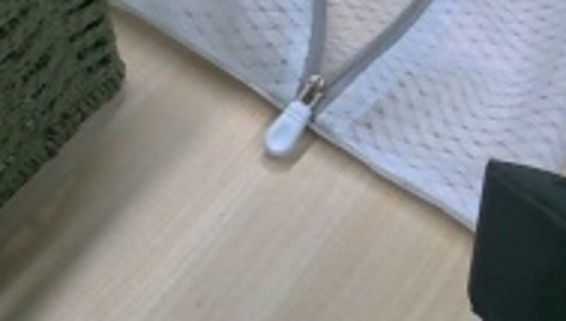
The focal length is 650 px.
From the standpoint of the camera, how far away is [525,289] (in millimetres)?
90

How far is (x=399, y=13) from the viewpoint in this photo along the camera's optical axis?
0.857ft

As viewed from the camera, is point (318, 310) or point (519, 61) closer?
point (318, 310)

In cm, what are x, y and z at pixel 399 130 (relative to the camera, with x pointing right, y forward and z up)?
(3.8, 23.0, 1.0)

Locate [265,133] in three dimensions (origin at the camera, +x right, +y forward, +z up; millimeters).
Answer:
(-7, 228, 9)

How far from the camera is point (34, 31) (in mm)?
173

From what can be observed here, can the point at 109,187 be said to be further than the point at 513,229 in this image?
Yes

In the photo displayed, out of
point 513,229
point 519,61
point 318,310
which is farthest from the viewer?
point 519,61

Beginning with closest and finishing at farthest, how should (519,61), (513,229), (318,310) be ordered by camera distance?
(513,229)
(318,310)
(519,61)

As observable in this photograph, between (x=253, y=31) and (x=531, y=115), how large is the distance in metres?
0.10

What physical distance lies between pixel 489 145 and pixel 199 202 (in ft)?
0.33

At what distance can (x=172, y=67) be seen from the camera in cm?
24.0

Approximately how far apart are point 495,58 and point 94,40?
14.7 cm

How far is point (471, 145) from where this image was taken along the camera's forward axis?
232 mm

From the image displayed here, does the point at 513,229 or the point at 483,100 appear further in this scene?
the point at 483,100

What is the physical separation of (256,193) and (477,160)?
0.247 ft

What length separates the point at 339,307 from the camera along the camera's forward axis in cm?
19.6

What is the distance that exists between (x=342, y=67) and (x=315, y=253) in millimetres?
67

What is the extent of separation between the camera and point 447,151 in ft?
0.75

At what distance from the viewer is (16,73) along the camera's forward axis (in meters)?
0.17

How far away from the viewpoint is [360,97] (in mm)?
232

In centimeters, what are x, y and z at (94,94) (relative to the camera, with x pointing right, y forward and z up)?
(-6.5, 21.7, 2.3)

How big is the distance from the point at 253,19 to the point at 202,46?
0.071 feet
